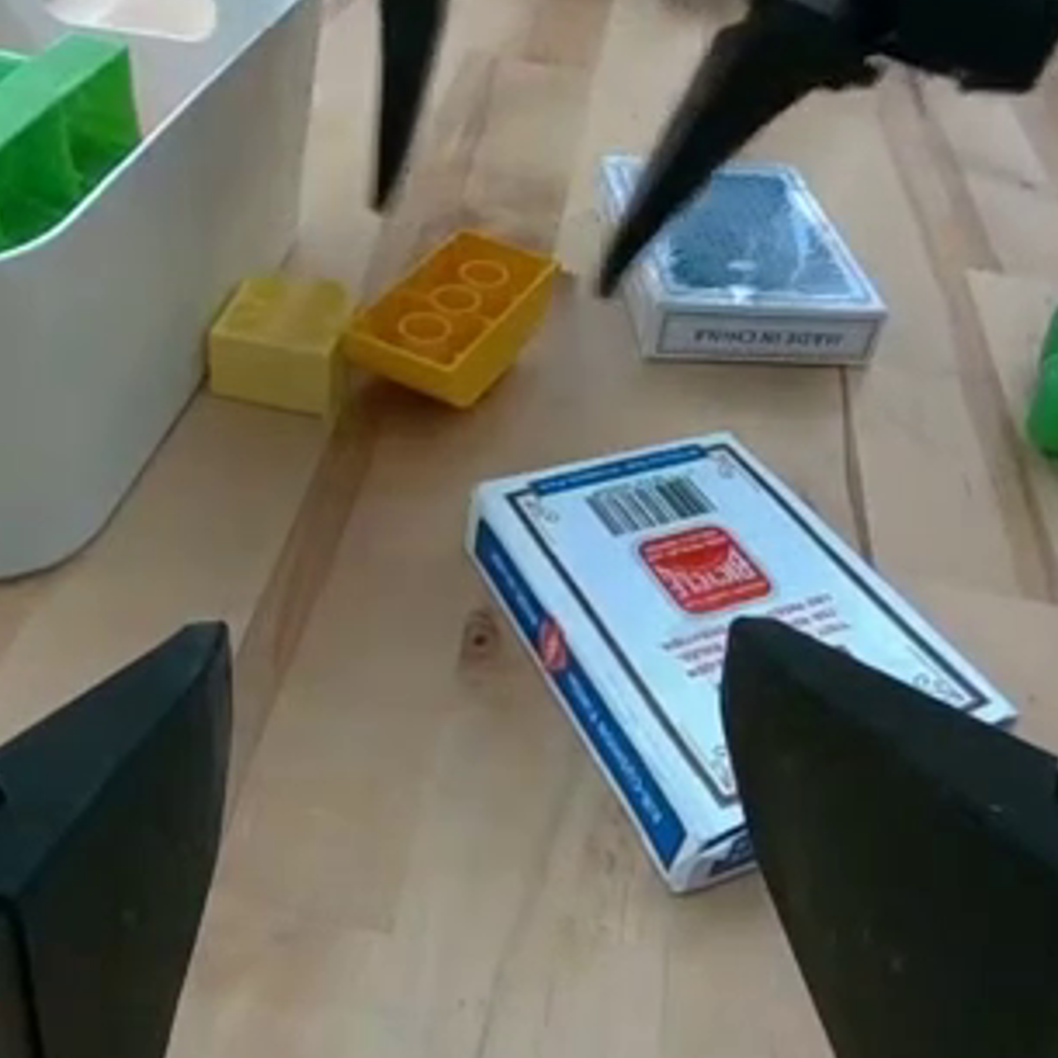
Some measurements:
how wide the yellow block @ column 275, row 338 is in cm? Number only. 3
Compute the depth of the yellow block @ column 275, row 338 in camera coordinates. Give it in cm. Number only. 28
